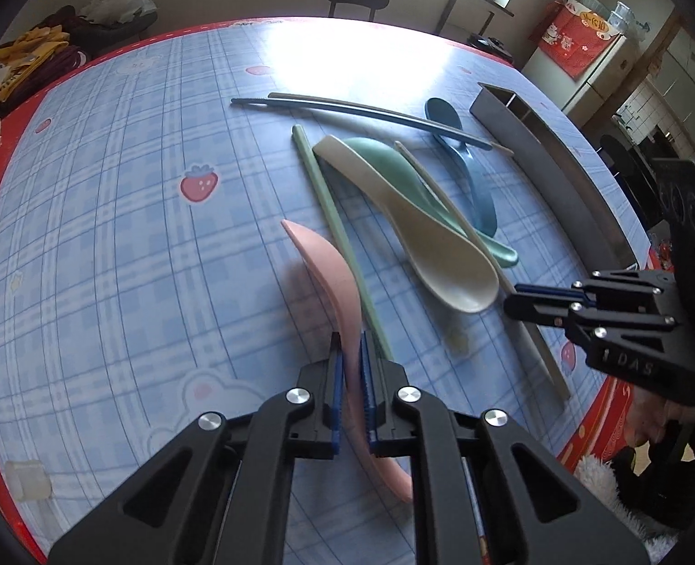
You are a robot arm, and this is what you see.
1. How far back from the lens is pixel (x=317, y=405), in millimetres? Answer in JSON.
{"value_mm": 77}
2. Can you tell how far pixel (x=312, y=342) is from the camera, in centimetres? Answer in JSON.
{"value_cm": 12.5}
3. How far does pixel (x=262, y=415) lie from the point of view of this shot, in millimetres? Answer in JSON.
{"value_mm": 66}
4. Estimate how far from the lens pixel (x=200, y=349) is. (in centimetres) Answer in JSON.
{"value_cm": 11.1}
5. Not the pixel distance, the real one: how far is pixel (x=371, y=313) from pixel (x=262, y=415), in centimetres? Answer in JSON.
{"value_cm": 7.8}
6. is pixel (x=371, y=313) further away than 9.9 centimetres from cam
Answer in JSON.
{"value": true}
